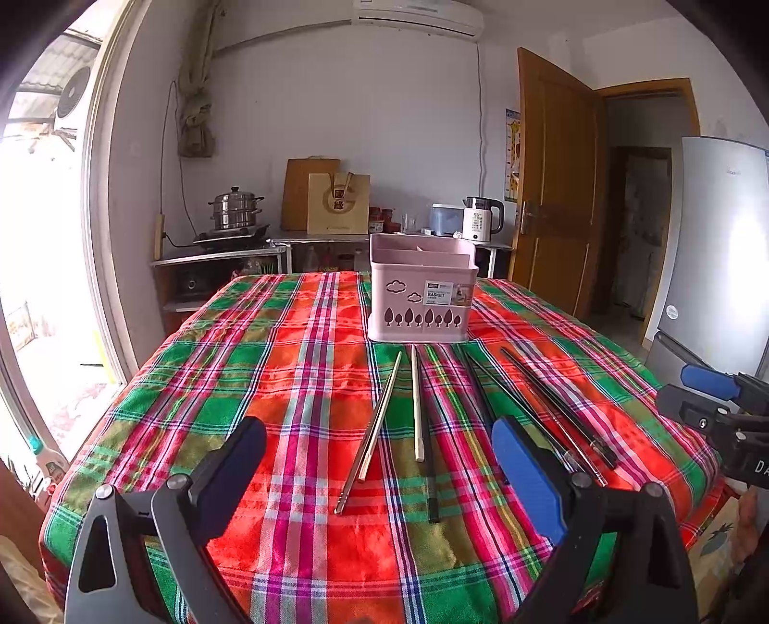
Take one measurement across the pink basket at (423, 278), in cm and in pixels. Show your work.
Actual span ≈ 13.9 cm
Edges: (372, 287), (473, 290)
Apparent span = √((473 − 372)² + (290 − 287)²) = 101 px
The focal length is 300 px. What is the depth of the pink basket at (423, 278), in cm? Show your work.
Distance from the camera = focal length × actual span / apparent span = 300 × 13.9 / 101 = 41.3 cm
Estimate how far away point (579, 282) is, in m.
1.630
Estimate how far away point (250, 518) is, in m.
0.158
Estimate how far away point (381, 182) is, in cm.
159.7
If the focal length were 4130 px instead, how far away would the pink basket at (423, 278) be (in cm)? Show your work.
Distance from the camera = focal length × actual span / apparent span = 4130 × 13.9 / 101 = 568.4 cm
